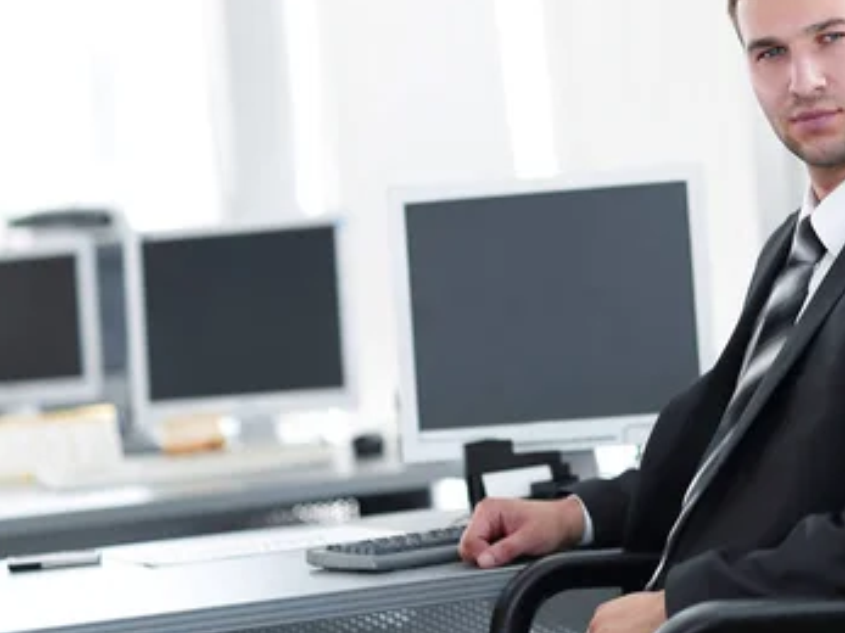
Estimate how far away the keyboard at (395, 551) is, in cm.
290.0
